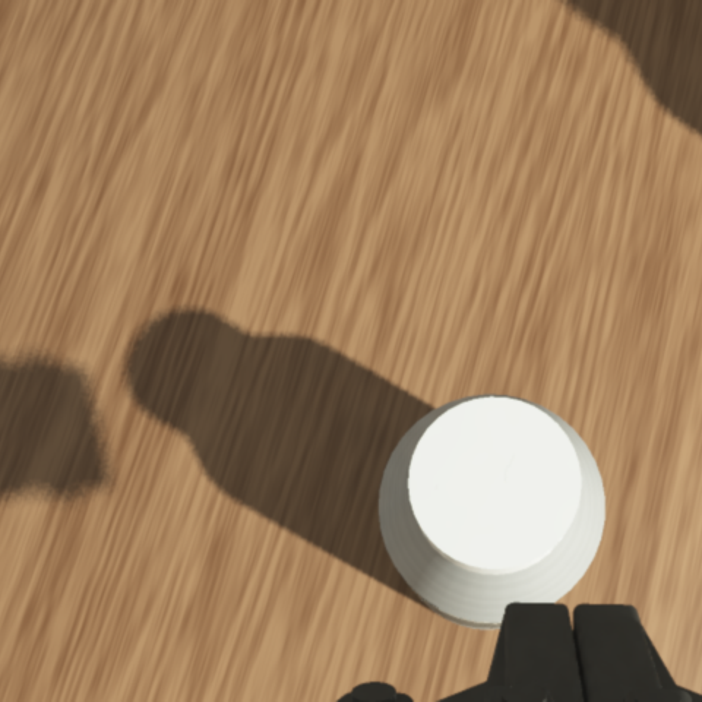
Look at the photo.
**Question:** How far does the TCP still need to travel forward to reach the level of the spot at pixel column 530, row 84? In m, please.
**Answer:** roughly 0.198 m

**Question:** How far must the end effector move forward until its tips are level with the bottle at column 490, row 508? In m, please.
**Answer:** roughly 0.053 m

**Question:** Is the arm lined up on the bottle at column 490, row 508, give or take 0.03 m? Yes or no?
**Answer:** yes

